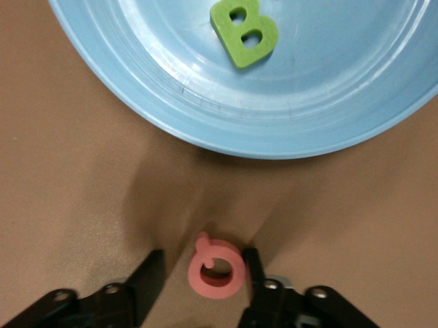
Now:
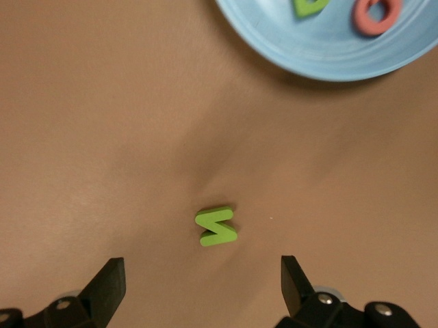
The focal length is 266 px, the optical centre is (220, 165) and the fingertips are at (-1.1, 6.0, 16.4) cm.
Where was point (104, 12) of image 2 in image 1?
out of view
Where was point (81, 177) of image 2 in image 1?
out of view
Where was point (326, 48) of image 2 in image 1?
[291, 101]
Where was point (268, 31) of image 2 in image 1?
[201, 97]
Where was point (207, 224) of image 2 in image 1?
out of view
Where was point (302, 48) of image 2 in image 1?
[255, 110]
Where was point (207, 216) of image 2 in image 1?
out of view
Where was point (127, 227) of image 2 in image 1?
out of view
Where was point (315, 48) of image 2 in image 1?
[274, 104]
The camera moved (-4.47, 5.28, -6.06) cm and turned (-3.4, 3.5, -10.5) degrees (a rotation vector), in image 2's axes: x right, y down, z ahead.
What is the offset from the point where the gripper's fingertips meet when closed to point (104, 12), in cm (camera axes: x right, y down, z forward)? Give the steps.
In image 1: out of view, so can't triangulate
Estimated depth ≈ 18.8 cm
Right of the camera ≈ -8.3 cm
Down from the camera ≈ -11.0 cm
Offset = (right, down, depth) - fingertips = (-8.3, -11.0, 18.8) - (-1.1, 6.0, 16.4) = (-7.2, -17.0, 2.4) cm
Would closing now pinch that exact spot? no
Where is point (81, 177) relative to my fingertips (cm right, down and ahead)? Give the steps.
In image 1: out of view, so can't triangulate
Estimated depth ≈ 21.4 cm
Right of the camera = (x - centre x) * depth / focal length = (81 - 220) * 21.4 / 266 = -11.2 cm
Down from the camera = (y - centre y) * depth / focal length = (177 - 165) * 21.4 / 266 = 1.0 cm
Offset = (right, down, depth) - fingertips = (-11.2, 1.0, 21.4) - (-1.1, 6.0, 16.4) = (-10.1, -5.0, 5.0) cm
Would closing now pinch that exact spot? no
